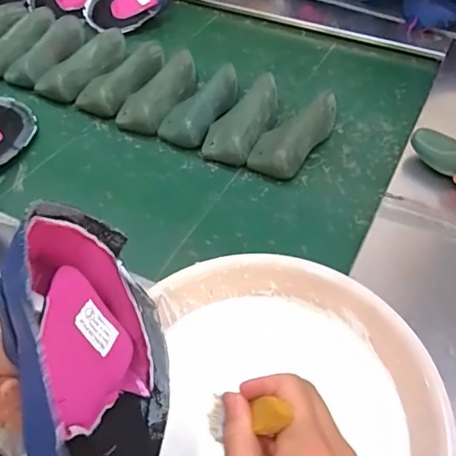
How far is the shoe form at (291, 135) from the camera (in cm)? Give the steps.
Edge pixels: (332, 92), (262, 173)
Actual size ≈ 18.8 cm
Apparent size = sqrt((332 - 262)^2 + (173 - 92)^2) = 107 px
Focal length ≈ 480 px
Distance = focal length * actual size / apparent size = 480 * 18.8 / 107 = 84.3 cm
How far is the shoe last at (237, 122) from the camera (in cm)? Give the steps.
Edge pixels: (272, 74), (207, 159)
Actual size ≈ 19.6 cm
Apparent size = sqrt((272 - 207)^2 + (159 - 74)^2) = 107 px
Distance = focal length * actual size / apparent size = 480 * 19.6 / 107 = 87.9 cm
